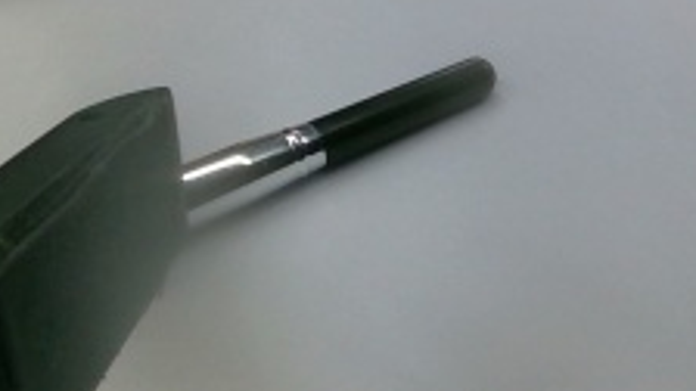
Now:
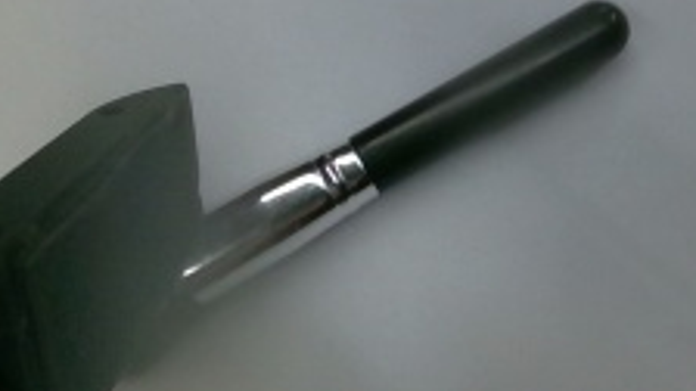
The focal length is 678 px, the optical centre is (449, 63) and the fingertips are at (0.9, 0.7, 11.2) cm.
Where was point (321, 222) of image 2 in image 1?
[282, 172]
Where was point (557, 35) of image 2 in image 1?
[450, 69]
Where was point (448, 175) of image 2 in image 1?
[376, 163]
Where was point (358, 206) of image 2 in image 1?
[310, 169]
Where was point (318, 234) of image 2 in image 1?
[277, 186]
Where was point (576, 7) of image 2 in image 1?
[461, 60]
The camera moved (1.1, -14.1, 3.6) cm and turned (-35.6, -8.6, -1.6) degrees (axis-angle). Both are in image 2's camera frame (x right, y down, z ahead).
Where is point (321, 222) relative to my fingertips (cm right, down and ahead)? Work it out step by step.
In image 1: (282, 172)
Lens distortion: small
Without the rotation = (282, 172) rotated by (35.6, 8.6, 1.6) degrees = (382, -276)
Disparity in y = -276 − 222 = -498 px
Pixels from centre = -276 − 63 = -339 px
Depth = (focal length × move down − pixels from centre × move ahead) ÷ disparity = (678 × (-14.1) − (-339) × 3.6) ÷ (-498) = (-9559.8 − (-1220.4)) ÷ (-498) = -8339.4 ÷ (-498) = 16.7 cm
Right of the camera = (x − centre x) × depth ÷ focal length = (321 − 449) × 16.7 ÷ 678 = -3.2 cm
Down from the camera = (y − centre y) × depth ÷ focal length = (222 − 63) × 16.7 ÷ 678 = 3.9 cm
From the fingertips = (right, down, depth) − fingertips = (-3.2, 3.9, 16.7) − (0.9, 0.7, 11.2) = (-4.1, 3.2, 5.5) cm
Would closing now pinch that exact spot? no
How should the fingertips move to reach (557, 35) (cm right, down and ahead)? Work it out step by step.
In image 1: (450, 69)
Lens distortion: small
Without the rotation = (450, 69) rotated by (35.6, 8.6, 1.6) degrees = (575, -416)
Disparity in y = -416 − 35 = -451 px
Pixels from centre = -416 − 63 = -479 px
Depth = (focal length × move down − pixels from centre × move ahead) ÷ disparity = (678 × (-14.1) − (-479) × 3.6) ÷ (-451) = (-9559.8 − (-1724.4)) ÷ (-451) = -7835.4 ÷ (-451) = 17.4 cm
Right of the camera = (x − centre x) × depth ÷ focal length = (557 − 449) × 17.4 ÷ 678 = 2.8 cm
Down from the camera = (y − centre y) × depth ÷ focal length = (35 − 63) × 17.4 ÷ 678 = -0.7 cm
From the fingertips = (right, down, depth) − fingertips = (2.8, -0.7, 17.4) − (0.9, 0.7, 11.2) = (1.9, -1.4, 6.2) cm
Would closing now pinch that exact spot? no
